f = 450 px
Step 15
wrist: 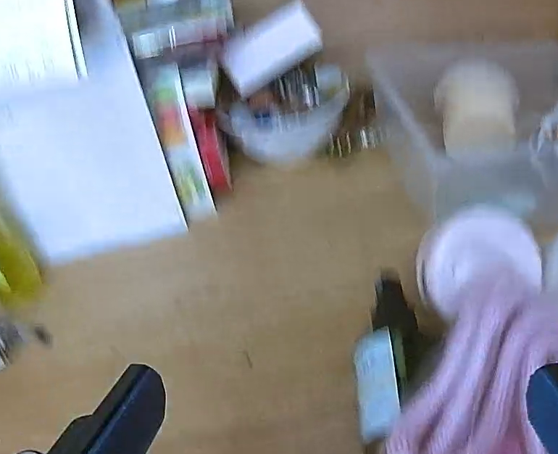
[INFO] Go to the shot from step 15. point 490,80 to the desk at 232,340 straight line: 25.6 centimeters.
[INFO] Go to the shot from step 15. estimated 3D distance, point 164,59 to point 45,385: 21.3 centimeters.
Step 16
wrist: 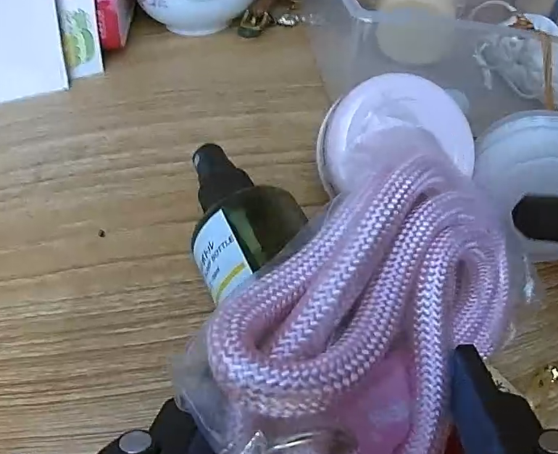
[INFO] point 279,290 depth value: 9.7 centimeters.
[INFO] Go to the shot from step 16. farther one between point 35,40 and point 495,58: Point 35,40.
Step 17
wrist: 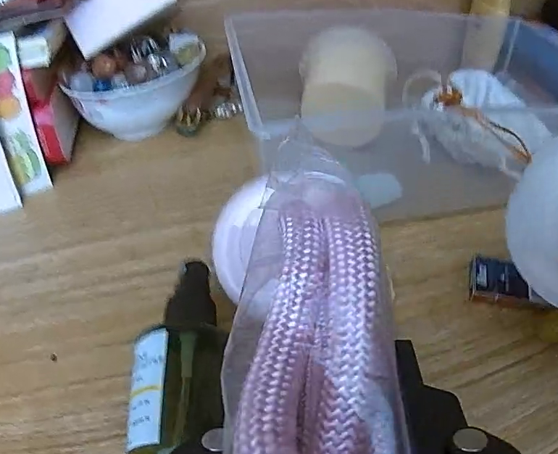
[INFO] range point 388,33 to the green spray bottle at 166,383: 29.4 centimeters.
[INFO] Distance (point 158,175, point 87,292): 9.7 centimeters.
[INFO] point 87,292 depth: 21.3 centimeters.
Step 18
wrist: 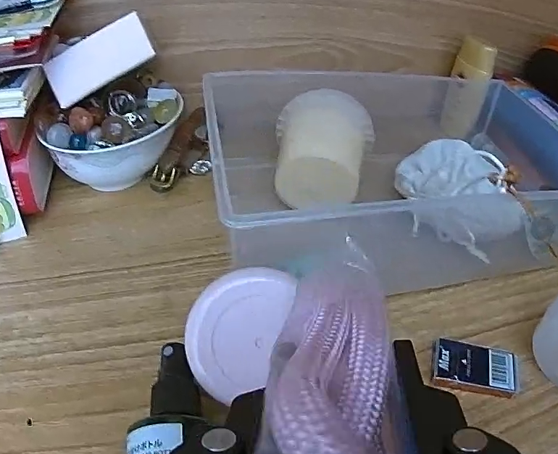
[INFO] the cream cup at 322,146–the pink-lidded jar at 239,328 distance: 13.6 centimeters.
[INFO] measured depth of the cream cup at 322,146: 26.6 centimeters.
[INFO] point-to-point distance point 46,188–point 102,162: 5.9 centimeters.
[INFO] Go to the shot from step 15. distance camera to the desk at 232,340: 24.0 centimeters.
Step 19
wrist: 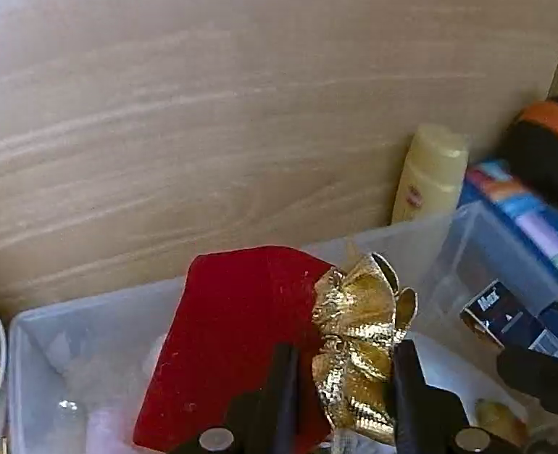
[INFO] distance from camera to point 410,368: 10.1 centimeters.
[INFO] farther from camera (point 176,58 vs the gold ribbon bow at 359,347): Point 176,58.
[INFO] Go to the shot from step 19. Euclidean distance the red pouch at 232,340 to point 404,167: 18.4 centimeters.
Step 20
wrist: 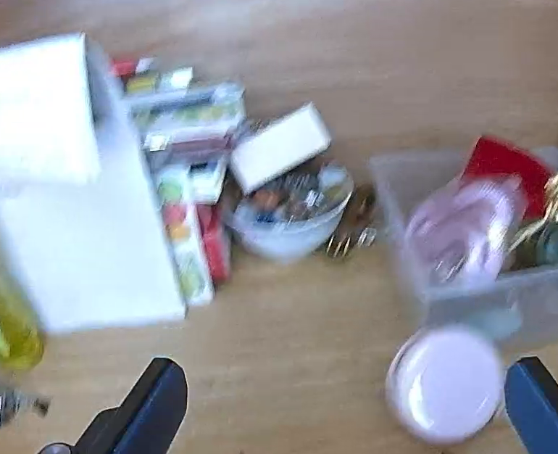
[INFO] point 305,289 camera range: 34.0 centimeters.
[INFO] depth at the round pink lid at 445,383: 20.1 centimeters.
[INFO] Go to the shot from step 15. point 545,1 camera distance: 35.2 centimeters.
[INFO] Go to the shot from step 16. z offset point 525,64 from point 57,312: 3.5 centimeters.
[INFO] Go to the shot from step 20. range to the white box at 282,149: 32.2 centimeters.
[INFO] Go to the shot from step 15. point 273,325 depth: 24.3 centimeters.
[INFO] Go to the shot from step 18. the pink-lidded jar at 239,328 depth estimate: 17.0 centimeters.
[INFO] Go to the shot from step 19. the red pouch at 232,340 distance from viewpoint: 13.9 centimeters.
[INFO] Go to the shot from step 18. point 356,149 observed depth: 27.9 centimeters.
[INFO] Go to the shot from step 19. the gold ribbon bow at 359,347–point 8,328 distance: 23.1 centimeters.
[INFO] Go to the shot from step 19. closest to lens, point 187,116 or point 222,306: Point 222,306.
